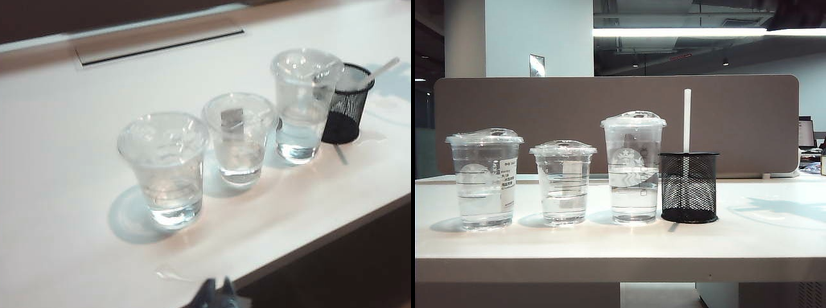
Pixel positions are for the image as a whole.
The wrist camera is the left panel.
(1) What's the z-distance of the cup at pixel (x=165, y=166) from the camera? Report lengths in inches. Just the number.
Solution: 14.3
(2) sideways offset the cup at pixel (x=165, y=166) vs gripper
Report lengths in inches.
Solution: 3.2 left
